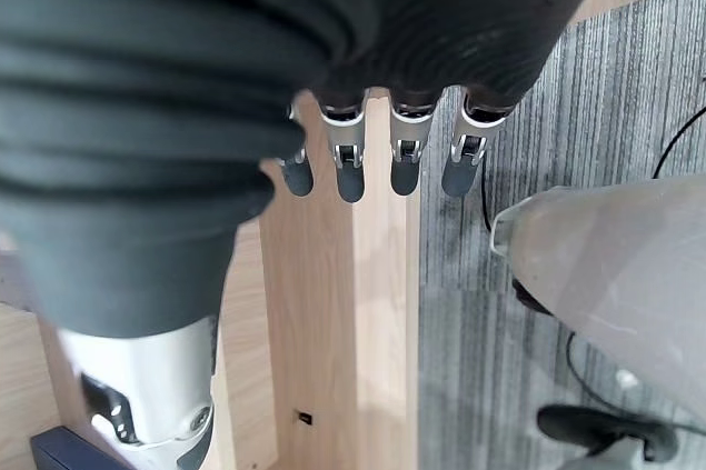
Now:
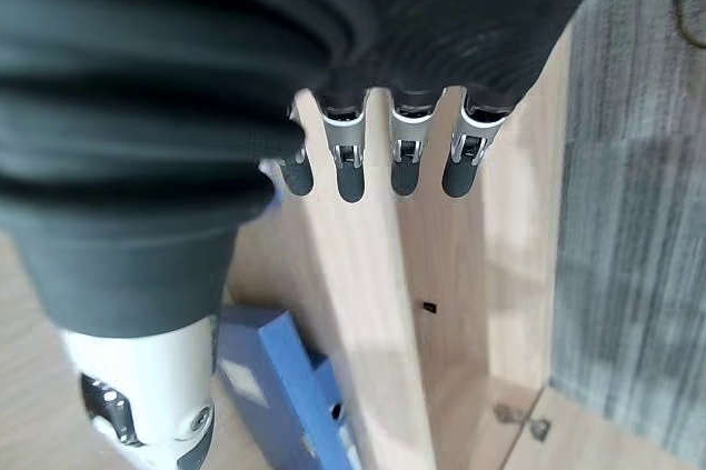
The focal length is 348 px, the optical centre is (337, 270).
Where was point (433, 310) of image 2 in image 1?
[308, 421]
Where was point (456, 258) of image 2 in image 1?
[335, 372]
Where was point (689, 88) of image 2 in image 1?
[498, 260]
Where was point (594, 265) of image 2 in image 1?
[445, 388]
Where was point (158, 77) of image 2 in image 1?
on the gripper
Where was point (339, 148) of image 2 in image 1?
on the gripper
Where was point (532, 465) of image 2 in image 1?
out of view
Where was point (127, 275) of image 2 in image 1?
on the gripper
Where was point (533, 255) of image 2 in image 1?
[396, 375]
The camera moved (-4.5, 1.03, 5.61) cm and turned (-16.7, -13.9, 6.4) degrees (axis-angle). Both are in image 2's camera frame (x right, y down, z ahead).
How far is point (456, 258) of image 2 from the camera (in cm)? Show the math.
Match in image 1: (335, 372)
Lens distortion: small
With the camera's turn undone = (335, 372) rotated by (16.7, 13.9, -6.4) degrees = (426, 264)
Disparity in x = 426 − 456 = -30 px
Pixels from centre = 426 − 337 = 89 px
Depth = (focal length × move right − pixels from centre × move ahead) ÷ disparity = (348 × (-4.5) − 89 × 5.61) ÷ (-30) = (-1566 − 499.29) ÷ (-30) = -2065.29 ÷ (-30) = 68.8 cm
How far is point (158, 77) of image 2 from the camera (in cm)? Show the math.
Match in image 1: it moves with the camera, so can't triangulate
Depth ≈ 4.3 cm
